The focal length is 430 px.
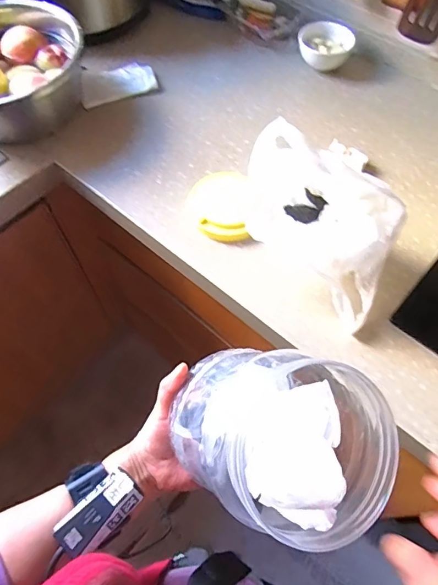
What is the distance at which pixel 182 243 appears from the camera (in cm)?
63.9

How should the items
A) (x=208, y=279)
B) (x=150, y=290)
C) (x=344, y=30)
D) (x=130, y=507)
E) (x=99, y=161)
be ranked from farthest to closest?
1. (x=150, y=290)
2. (x=344, y=30)
3. (x=99, y=161)
4. (x=208, y=279)
5. (x=130, y=507)

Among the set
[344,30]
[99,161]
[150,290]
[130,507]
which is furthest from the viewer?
[150,290]

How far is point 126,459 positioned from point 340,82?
74.1cm

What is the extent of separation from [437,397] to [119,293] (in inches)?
33.26

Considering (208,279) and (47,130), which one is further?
(47,130)

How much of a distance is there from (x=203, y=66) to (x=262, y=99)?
0.486 feet

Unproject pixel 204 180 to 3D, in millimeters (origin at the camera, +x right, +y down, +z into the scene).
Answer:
(-22, -170, 660)

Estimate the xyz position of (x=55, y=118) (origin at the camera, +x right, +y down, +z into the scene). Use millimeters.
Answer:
(-275, -293, 729)

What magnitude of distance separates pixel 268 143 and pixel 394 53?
491 mm

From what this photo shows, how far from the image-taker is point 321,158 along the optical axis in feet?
1.598

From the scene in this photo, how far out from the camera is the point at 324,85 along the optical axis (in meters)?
0.795

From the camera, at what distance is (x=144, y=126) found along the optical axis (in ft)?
2.513

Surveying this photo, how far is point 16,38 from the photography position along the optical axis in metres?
0.753

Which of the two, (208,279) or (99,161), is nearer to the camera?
(208,279)

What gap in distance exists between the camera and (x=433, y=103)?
785 mm

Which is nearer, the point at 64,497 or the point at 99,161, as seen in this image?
the point at 64,497

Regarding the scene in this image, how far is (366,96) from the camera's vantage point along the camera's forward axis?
30.78 inches

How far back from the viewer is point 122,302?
1185 millimetres

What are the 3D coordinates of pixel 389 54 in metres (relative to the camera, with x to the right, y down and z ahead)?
(0.327, -0.455, 0.827)

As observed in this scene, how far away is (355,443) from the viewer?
1.114 ft

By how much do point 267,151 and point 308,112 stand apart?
0.292 m

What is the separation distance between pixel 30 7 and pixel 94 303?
62.2cm
